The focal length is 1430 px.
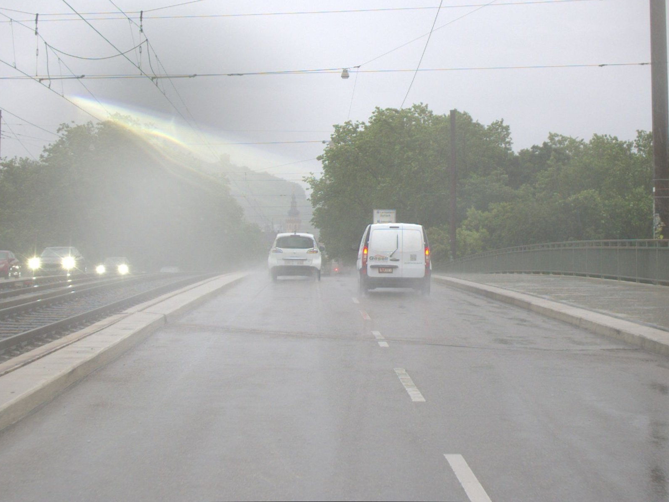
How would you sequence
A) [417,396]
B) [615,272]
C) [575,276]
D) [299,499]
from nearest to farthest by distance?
[299,499] < [417,396] < [615,272] < [575,276]

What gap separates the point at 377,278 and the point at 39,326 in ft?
42.1

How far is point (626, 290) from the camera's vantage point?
42.4m

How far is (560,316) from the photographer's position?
2595 cm

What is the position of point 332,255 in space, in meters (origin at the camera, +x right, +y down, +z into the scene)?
(-0.06, 0.16, 47.98)

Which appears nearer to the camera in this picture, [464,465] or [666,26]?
[464,465]

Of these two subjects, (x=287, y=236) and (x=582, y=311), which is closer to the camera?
(x=582, y=311)

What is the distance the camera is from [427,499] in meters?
8.16

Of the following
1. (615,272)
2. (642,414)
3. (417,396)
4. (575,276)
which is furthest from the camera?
(575,276)

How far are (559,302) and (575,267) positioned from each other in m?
23.7

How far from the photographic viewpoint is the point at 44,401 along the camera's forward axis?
11.8 m

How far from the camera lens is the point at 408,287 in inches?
1349

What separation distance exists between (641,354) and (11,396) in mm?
9272

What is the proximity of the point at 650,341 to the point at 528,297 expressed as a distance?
12.0 m

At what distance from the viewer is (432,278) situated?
34144 mm

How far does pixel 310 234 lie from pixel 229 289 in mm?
13882

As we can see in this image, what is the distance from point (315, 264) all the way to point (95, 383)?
110 feet

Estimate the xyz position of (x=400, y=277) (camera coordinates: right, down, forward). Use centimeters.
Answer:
(157, 64, 3407)

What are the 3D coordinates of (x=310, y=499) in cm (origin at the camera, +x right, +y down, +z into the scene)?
(-14, 142, 822)

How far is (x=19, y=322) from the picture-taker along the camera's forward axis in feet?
75.9

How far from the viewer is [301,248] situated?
156 feet

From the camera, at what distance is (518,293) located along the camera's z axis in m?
32.5

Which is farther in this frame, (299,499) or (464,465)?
(464,465)
